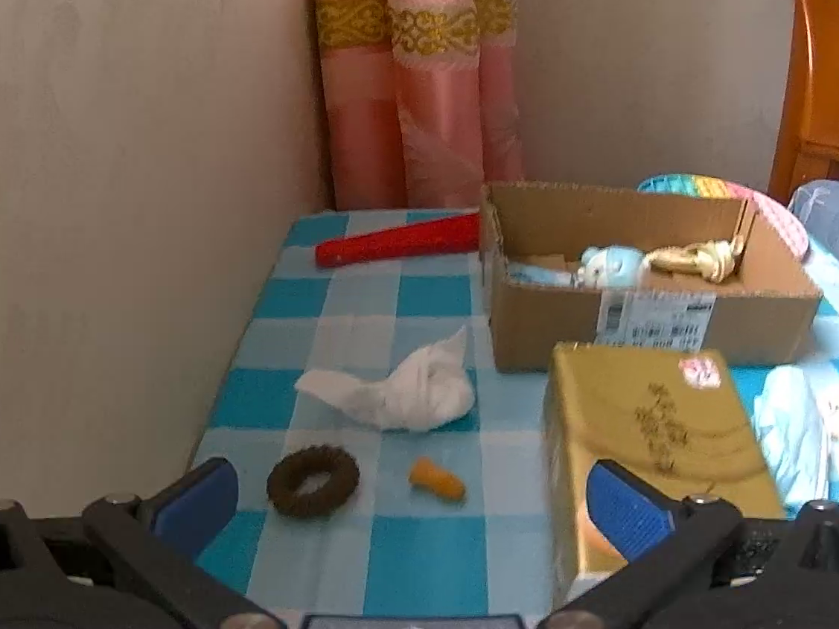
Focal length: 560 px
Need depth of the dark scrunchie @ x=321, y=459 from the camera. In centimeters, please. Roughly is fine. 28 cm.
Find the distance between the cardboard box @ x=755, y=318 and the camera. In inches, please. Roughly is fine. 12 in.
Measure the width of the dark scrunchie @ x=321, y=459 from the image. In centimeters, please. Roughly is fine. 5 cm.
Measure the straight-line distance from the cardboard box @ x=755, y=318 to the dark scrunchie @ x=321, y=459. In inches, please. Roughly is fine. 11 in.
